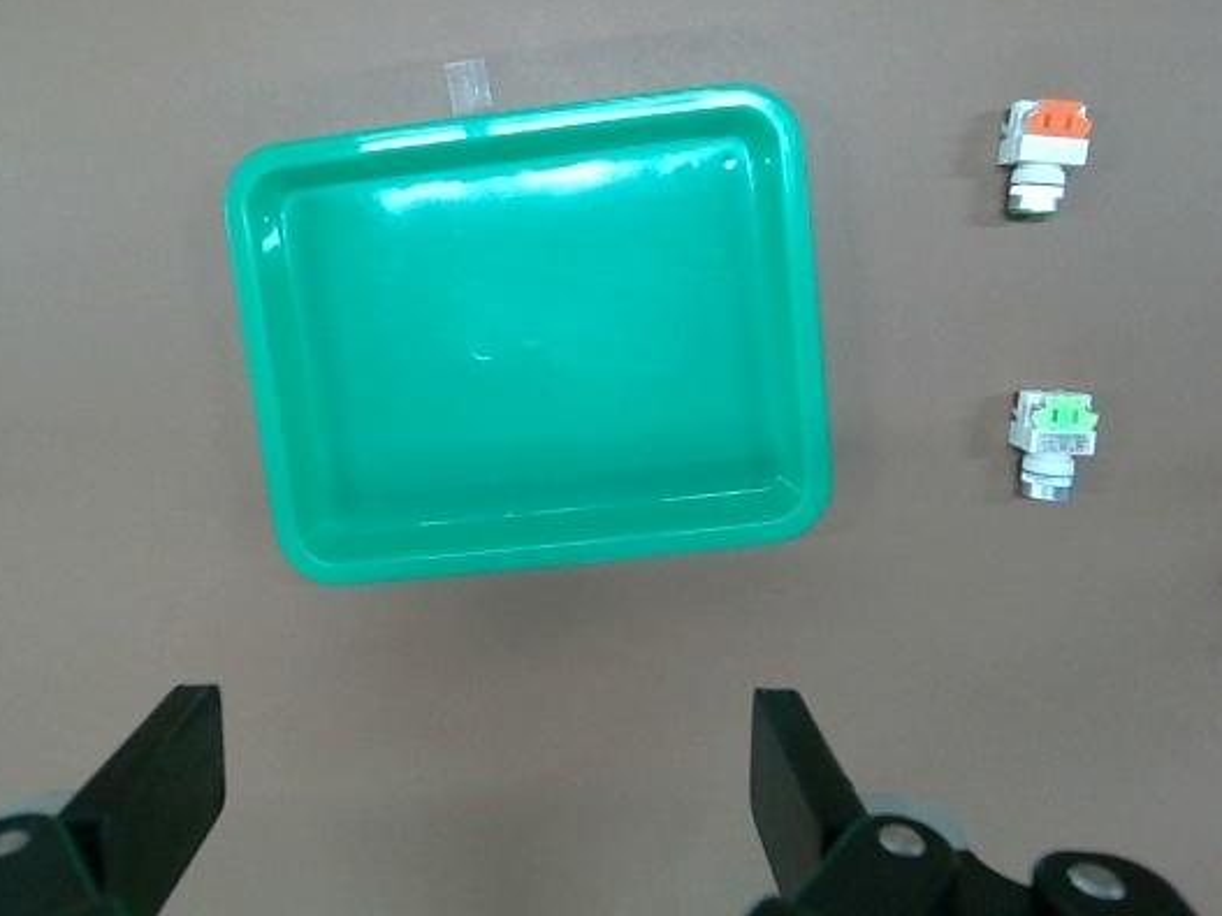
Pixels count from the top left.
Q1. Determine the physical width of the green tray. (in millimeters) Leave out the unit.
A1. 328

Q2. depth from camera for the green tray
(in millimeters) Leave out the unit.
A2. 545

